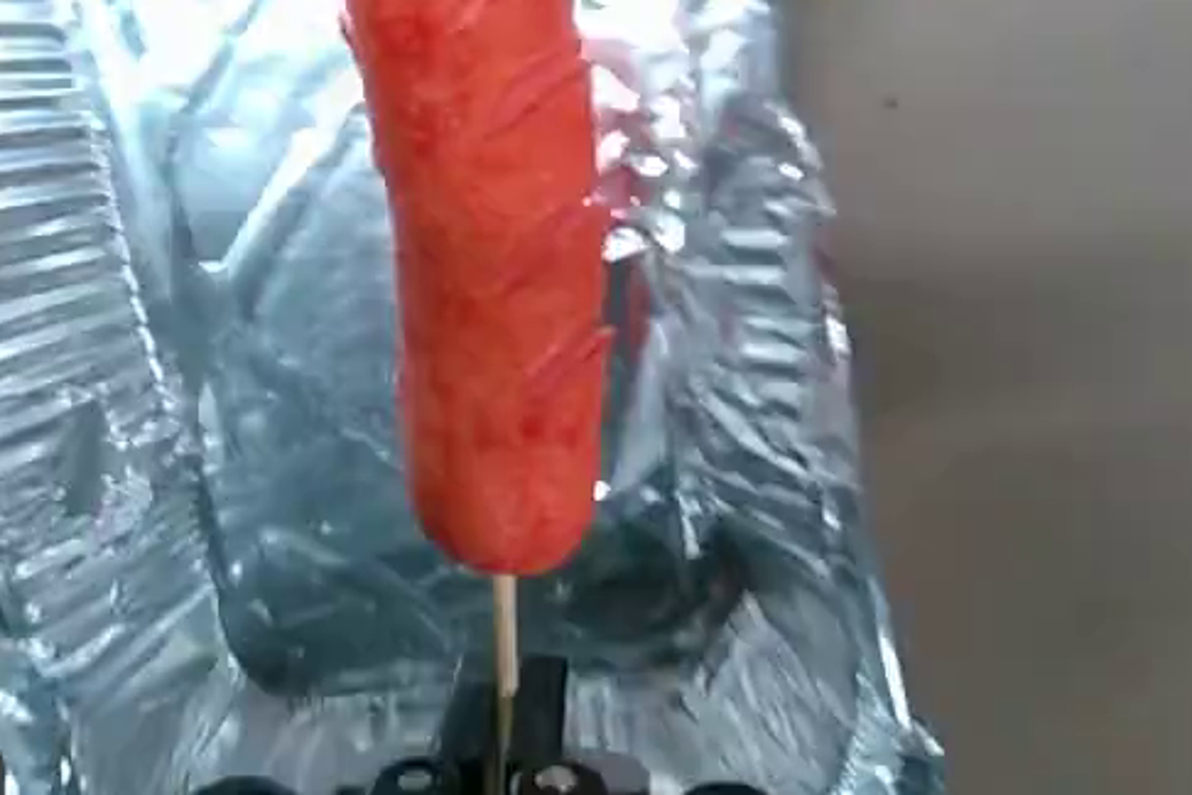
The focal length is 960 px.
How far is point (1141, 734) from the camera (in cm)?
21.1
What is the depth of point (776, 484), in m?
0.194
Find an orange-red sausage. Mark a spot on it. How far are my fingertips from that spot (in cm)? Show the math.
Where the fingertips would meet: pixel (515, 705), depth ≈ 15.6 cm
Orange-red sausage: pixel (474, 190), depth ≈ 11.6 cm
Ahead = object depth - fingertip depth = 11.6 - 15.6 = -4.0 cm
Right of the fingertips ≈ -0.3 cm
Down from the fingertips ≈ -7.6 cm
Distance = sqrt(ahead^2 + right^2 + down^2) = sqrt((-4.0)^2 + (-0.3)^2 + (-7.6)^2) = 8.6 cm
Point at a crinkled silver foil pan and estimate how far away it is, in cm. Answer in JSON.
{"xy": [143, 408], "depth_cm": 19.6}
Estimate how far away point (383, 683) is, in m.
0.204
